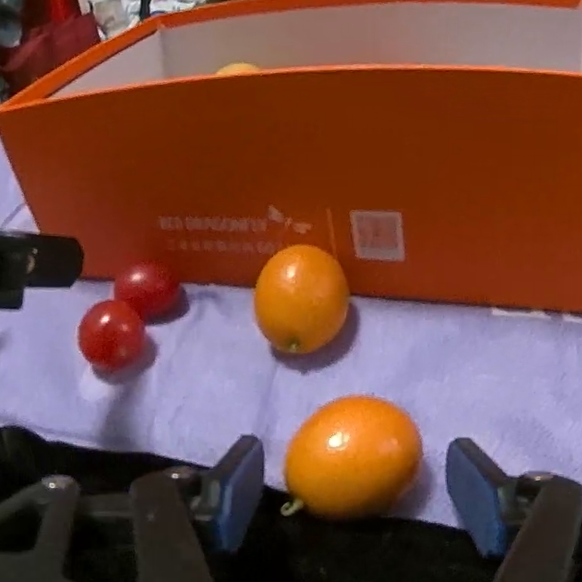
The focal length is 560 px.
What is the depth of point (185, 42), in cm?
34.7
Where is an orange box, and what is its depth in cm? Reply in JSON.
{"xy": [337, 172], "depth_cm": 20.3}
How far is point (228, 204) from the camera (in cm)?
22.4
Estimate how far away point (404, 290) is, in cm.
23.4
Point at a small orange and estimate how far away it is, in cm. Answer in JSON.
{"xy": [300, 297], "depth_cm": 20.5}
